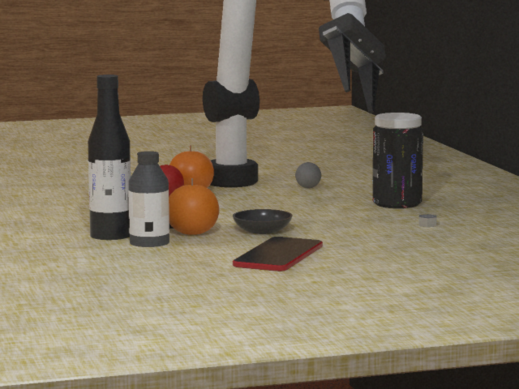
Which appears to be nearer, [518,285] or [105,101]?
[518,285]

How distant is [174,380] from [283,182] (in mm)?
1028

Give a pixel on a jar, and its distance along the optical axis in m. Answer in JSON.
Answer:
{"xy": [397, 160], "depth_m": 2.536}

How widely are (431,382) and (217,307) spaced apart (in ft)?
4.411

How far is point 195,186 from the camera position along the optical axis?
237.3 cm

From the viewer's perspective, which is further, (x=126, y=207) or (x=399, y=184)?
(x=399, y=184)

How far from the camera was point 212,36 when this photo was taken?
521.9 cm

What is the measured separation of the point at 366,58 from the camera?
2.395m

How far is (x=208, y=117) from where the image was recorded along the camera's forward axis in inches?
107.75

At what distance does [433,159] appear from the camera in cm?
297.1

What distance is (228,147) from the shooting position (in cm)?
272.7

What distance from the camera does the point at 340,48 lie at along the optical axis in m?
2.337

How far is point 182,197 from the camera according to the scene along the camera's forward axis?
235.6 centimetres

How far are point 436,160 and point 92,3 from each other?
2399 mm

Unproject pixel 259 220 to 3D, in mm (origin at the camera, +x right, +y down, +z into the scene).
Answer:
(-1, 38, 2438)

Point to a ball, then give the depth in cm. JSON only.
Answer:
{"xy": [308, 175], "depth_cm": 269.2}

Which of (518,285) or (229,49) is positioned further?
(229,49)

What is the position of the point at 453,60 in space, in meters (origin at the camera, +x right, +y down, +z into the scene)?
(0.359, -0.248, 3.060)

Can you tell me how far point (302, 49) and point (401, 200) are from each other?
2765 millimetres
